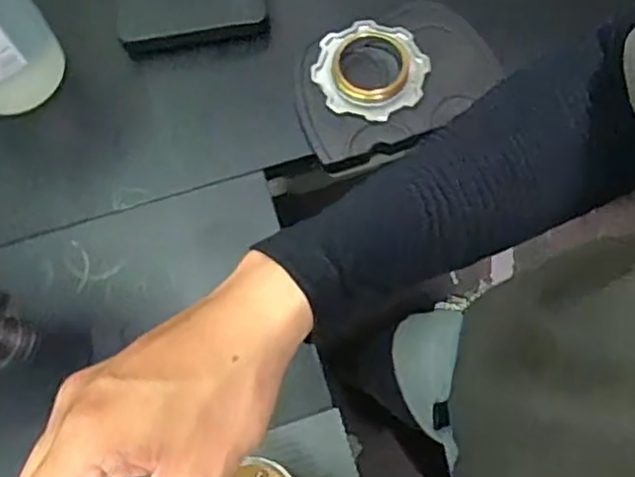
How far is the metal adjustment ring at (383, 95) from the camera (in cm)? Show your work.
Edges: (309, 71), (430, 71)
True size: about 12.1 cm
Apparent size = 430 - 309 = 121 px
Focal length: about 630 px
Distance from the camera = focal length * true size / apparent size = 630 * 12.1 / 121 = 63.0 cm
